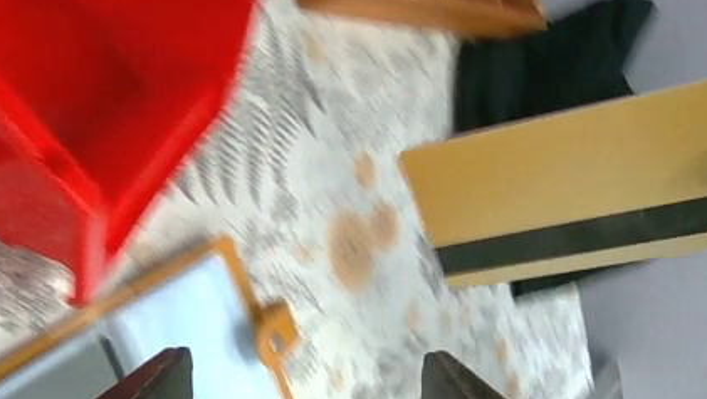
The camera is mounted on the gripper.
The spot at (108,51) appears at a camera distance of 0.307 metres.
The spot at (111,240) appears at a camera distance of 0.248 metres.
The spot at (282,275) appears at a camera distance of 0.383 metres.
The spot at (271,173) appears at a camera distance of 0.385 metres.
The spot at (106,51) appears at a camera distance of 0.306 metres.
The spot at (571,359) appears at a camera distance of 0.713 metres.
